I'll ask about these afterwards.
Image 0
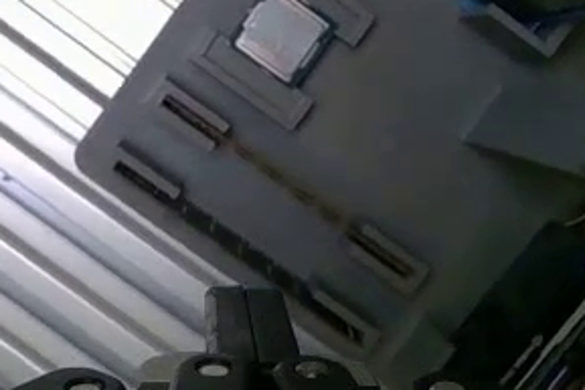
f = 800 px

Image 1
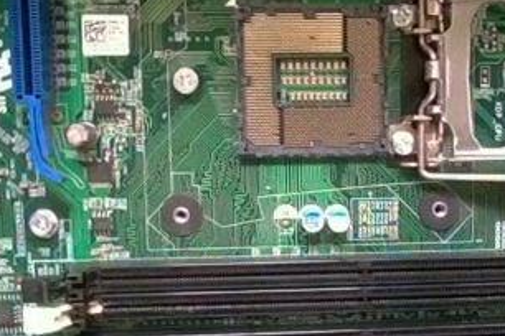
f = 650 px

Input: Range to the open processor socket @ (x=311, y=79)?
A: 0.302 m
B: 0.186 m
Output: B
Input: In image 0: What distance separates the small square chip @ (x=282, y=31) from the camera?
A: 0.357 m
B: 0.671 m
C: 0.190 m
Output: A
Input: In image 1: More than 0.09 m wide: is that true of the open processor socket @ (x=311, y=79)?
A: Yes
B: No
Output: B
